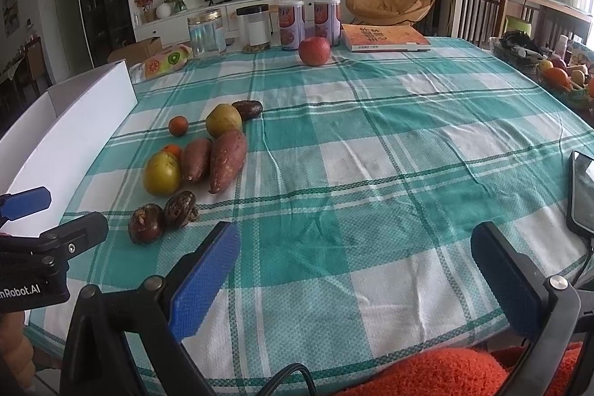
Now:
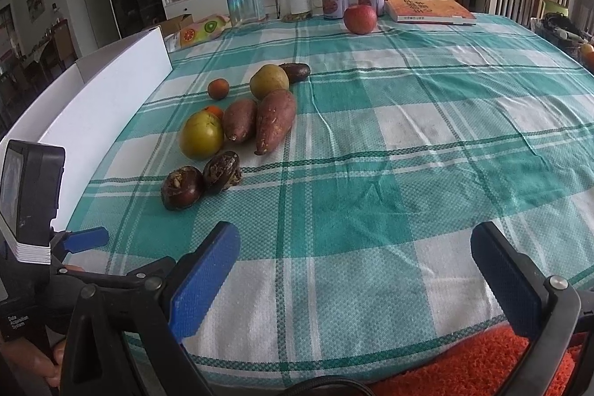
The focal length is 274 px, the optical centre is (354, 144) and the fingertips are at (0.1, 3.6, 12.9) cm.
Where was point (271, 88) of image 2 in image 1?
[224, 128]
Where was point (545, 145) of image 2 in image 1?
[489, 172]
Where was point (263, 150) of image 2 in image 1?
[217, 189]
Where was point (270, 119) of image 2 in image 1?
[221, 160]
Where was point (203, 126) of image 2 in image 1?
[162, 167]
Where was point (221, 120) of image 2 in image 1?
[179, 160]
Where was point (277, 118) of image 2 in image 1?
[228, 159]
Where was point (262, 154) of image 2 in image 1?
[216, 193]
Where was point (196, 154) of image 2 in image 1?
[157, 192]
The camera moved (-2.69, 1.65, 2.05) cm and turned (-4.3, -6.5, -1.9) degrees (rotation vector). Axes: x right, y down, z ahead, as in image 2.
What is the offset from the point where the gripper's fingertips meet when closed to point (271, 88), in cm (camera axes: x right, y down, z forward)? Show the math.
Same point in image 1: (224, 128)
Lens distortion: small
Corrected for the turn = (224, 128) rotated by (4.3, 6.5, 1.9) degrees = (260, 105)
Shift in y = 105 - 88 = 17 px
Pixels from centre = 105 - 144 = -39 px
Depth = (focal length * move down - pixels from centre * move ahead) / shift = (274 * 1.65 - (-39) * 2.05) / 17 = (452.1 - (-79.95)) / 17 = 532.05 / 17 = 31.3 cm
Right of the camera: about -9.9 cm
Down from the camera: about -6.7 cm
Offset = (right, down, depth) - fingertips = (-9.9, -6.7, 31.3) - (0.1, 3.6, 12.9) = (-10.0, -10.3, 18.4) cm
Between the fingers? no
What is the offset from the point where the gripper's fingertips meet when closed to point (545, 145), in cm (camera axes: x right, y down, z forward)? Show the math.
Same point in image 1: (489, 172)
Lens distortion: too large to triangulate
Depth: about 26.0 cm
Right of the camera: about 22.1 cm
Down from the camera: about 0.1 cm
Offset = (right, down, depth) - fingertips = (22.1, 0.1, 26.0) - (0.1, 3.6, 12.9) = (22.0, -3.5, 13.1) cm
Between the fingers? no
